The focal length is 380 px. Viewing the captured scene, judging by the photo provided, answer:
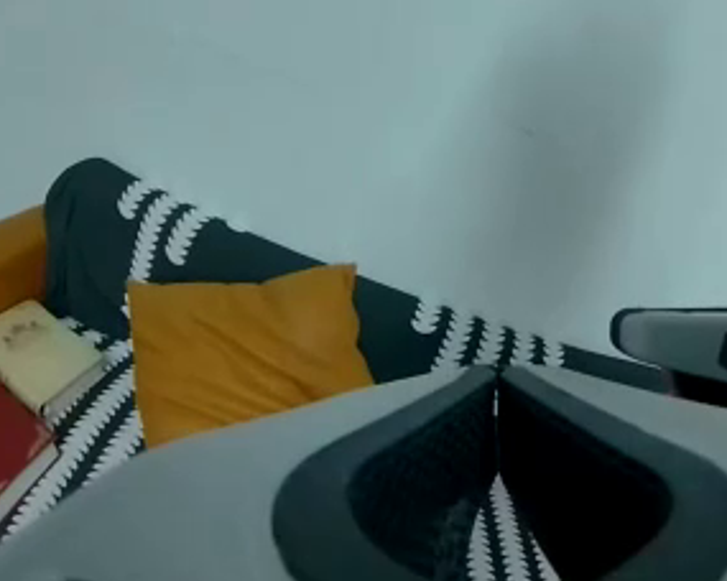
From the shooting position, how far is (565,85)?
48.6 cm

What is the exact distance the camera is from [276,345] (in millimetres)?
603

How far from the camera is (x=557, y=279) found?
0.656 m

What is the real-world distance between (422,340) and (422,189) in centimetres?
26.9

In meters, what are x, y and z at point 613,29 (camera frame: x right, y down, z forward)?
(0.371, -0.402, 0.415)

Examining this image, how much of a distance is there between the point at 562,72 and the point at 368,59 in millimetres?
318

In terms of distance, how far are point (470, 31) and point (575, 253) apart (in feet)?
1.426

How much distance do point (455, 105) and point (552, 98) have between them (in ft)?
0.530

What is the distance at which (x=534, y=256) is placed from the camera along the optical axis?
64.4 centimetres

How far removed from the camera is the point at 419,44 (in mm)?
519

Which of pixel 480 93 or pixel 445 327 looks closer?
pixel 480 93

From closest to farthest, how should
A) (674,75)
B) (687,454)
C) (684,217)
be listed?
(687,454)
(674,75)
(684,217)

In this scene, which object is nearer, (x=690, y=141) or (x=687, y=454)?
(x=687, y=454)

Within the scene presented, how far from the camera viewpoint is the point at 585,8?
0.414m

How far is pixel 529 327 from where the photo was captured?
72.0cm

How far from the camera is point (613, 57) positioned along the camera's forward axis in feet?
1.437

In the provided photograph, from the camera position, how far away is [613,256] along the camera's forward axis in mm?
608

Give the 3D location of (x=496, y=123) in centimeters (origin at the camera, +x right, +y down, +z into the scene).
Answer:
(20.3, -26.5, 54.8)

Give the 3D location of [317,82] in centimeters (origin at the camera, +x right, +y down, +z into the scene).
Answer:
(-9.2, -33.1, 58.8)

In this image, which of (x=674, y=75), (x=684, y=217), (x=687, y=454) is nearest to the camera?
(x=687, y=454)

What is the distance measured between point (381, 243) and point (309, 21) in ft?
1.304

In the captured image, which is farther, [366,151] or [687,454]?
[366,151]

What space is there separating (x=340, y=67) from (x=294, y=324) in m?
0.408
